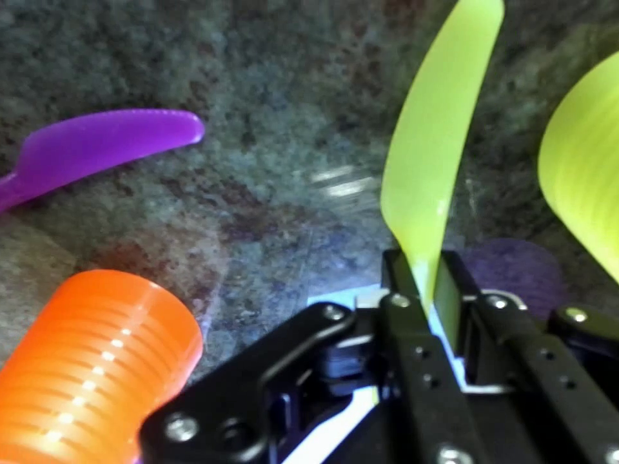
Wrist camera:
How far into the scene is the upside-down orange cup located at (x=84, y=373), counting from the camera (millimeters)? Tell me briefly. The range from the camera to the upside-down orange cup located at (x=84, y=373) is 185 mm.
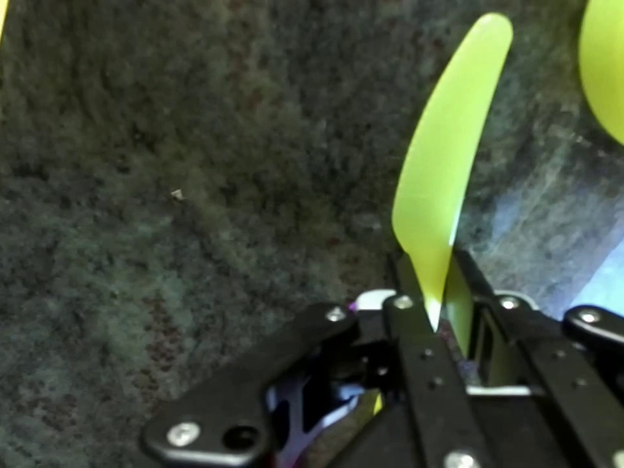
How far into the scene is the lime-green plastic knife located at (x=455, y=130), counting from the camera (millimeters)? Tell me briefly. The range from the camera to the lime-green plastic knife located at (x=455, y=130) is 147 mm.
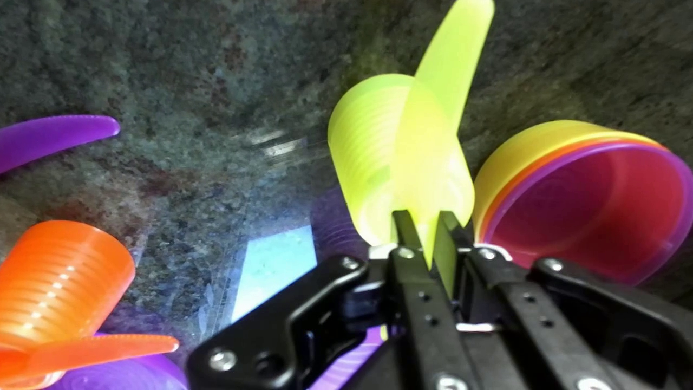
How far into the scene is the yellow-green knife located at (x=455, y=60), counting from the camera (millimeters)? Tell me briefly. The range from the camera to the yellow-green knife located at (x=455, y=60) is 132 mm.
